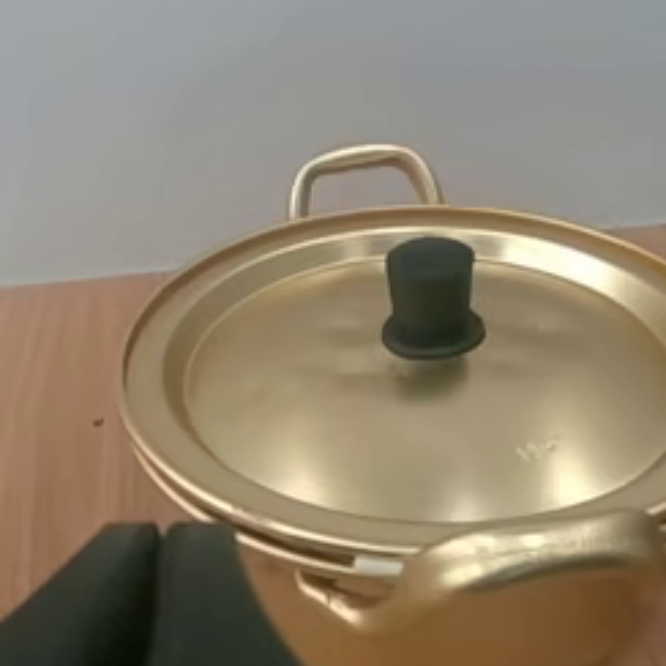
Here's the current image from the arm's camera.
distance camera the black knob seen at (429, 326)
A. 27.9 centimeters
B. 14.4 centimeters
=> A. 27.9 centimeters
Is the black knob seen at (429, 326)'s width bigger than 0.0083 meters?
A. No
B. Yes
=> B. Yes
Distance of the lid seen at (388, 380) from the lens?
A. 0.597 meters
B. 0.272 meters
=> B. 0.272 meters
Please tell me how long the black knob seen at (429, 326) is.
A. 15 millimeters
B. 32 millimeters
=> B. 32 millimeters
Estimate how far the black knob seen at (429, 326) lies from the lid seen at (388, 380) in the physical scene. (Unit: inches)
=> 0.8 inches
